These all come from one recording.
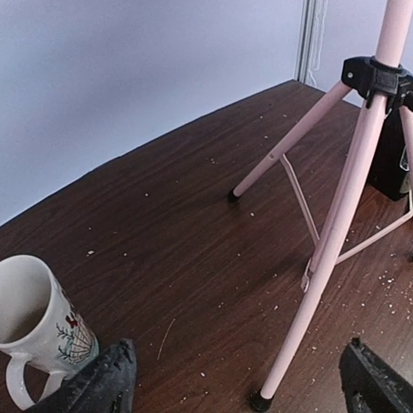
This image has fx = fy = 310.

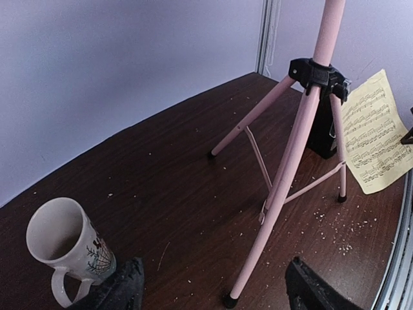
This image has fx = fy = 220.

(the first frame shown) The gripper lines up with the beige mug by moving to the left.
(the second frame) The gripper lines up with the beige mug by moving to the left.
